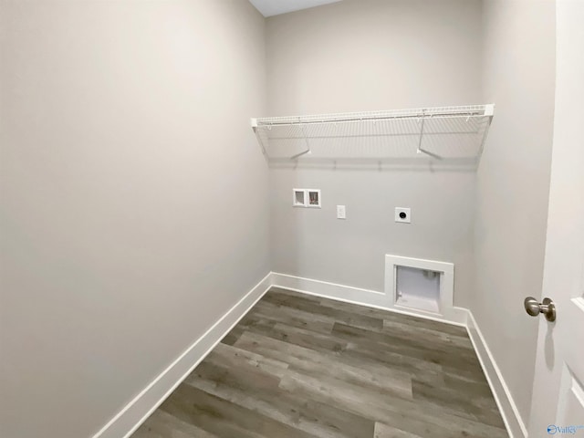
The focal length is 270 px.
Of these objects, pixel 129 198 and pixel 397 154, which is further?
pixel 397 154

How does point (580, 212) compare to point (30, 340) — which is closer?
point (580, 212)

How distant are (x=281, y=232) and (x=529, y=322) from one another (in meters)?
1.97

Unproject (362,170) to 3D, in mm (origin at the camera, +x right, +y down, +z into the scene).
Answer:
(603, -417, 2318)

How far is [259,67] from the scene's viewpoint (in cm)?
242

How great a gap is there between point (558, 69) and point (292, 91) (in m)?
2.02

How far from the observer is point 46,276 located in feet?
3.43

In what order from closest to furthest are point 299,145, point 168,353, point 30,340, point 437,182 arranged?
1. point 30,340
2. point 168,353
3. point 437,182
4. point 299,145

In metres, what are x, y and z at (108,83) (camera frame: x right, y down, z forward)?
(-0.82, -0.60, 1.21)

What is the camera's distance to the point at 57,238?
3.51 ft

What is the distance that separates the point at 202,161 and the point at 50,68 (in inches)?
34.1

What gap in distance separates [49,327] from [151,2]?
1580 mm

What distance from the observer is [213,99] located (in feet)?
6.13

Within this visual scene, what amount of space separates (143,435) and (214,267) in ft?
3.23

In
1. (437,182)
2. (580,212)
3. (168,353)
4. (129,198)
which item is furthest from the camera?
(437,182)

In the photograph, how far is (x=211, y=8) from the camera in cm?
180

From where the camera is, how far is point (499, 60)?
5.04 feet

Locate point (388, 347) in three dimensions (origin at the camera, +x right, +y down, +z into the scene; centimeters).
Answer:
(70, 93, 197)

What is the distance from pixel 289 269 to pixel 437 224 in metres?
1.42

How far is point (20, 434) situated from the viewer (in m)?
1.00

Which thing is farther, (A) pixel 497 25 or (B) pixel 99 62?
(A) pixel 497 25

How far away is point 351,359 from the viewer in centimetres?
186

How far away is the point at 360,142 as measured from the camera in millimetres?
2285
